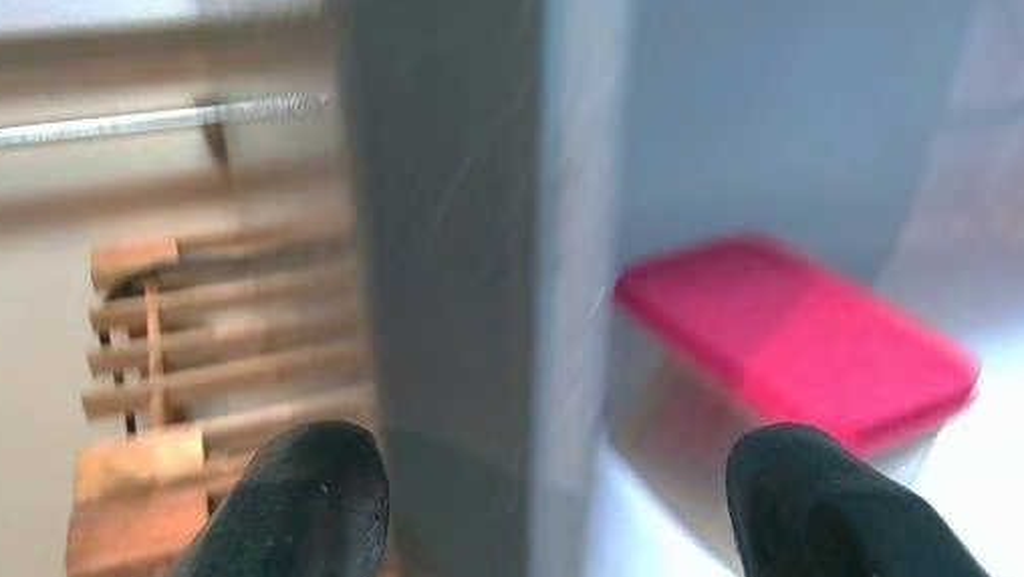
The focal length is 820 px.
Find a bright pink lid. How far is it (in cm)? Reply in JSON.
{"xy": [805, 343], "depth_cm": 21.0}
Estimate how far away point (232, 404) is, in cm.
37.8
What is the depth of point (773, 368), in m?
0.203
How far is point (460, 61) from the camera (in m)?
0.076
